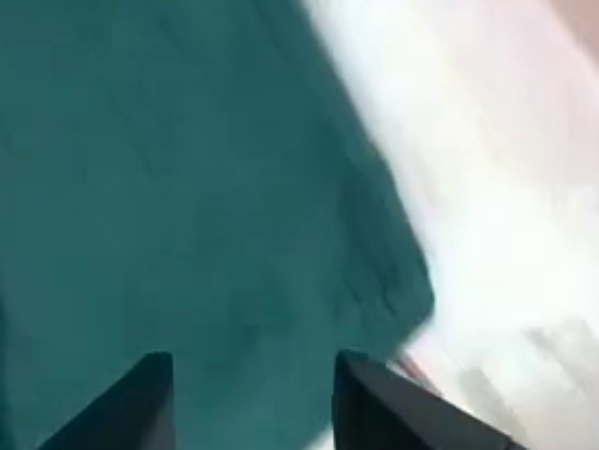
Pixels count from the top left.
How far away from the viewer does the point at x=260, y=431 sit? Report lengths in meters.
0.250 meters.

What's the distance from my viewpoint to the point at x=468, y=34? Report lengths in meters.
0.223 meters.

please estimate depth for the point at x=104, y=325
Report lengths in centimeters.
24.6 centimeters.

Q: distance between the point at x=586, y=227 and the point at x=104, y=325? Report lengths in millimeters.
160 millimeters.

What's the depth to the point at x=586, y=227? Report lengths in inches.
9.1 inches.

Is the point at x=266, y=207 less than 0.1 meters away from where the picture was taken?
No.

